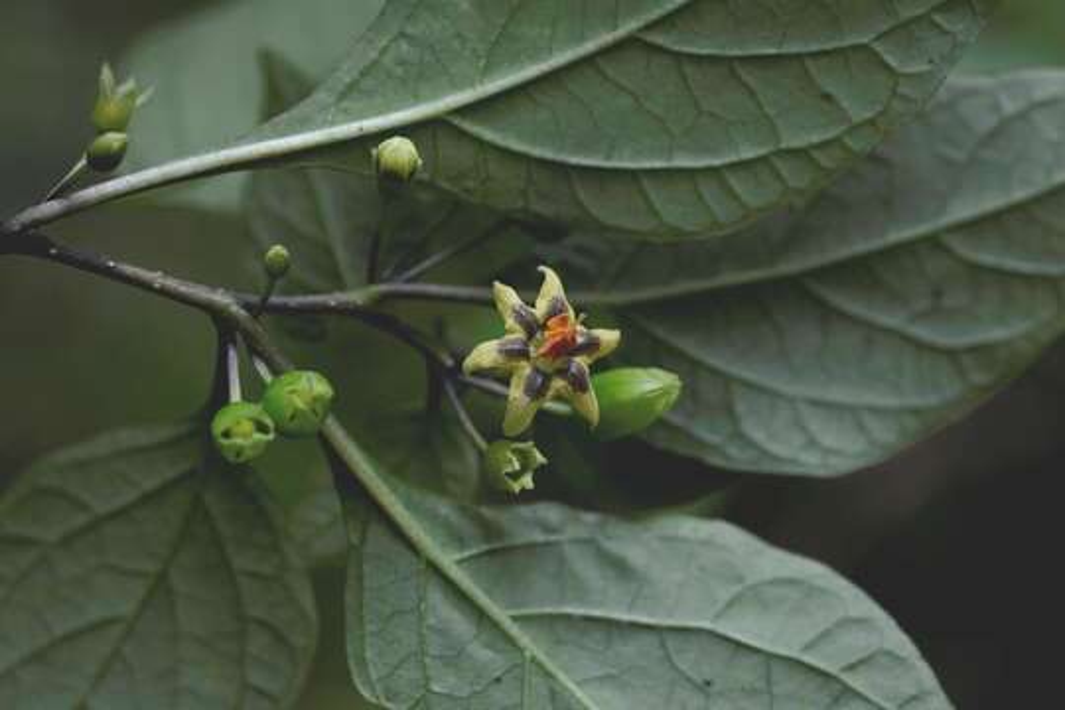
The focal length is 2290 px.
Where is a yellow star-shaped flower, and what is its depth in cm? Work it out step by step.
Pixel: (543, 354)
Endpoints: (531, 423), (541, 267)
Span in the image = sqrt((541 - 531)^2 + (423 - 267)^2) = 156 px
Real span: about 1.6 cm
Depth = focal length * real span / span in the image = 2290 * 1.6 / 156 = 23.5 cm
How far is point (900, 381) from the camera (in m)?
0.263
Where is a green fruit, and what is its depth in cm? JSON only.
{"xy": [634, 399], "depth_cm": 23.9}
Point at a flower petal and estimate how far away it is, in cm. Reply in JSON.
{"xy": [525, 399], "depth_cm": 23.2}
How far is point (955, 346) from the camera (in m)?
0.262
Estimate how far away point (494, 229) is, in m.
0.261
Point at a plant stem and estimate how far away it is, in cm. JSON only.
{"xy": [464, 415], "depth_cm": 24.6}
